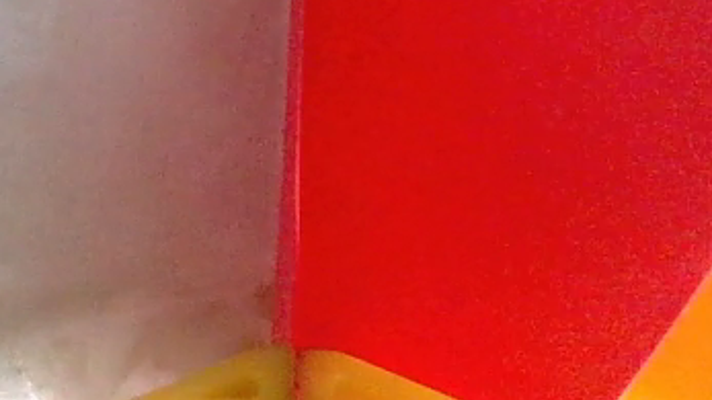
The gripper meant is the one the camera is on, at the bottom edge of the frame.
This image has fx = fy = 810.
- finger alignment to the paper plane at (571, 48): right 3.6 cm; up 3.1 cm
- distance camera to the paper plane at (571, 48): 10.5 cm
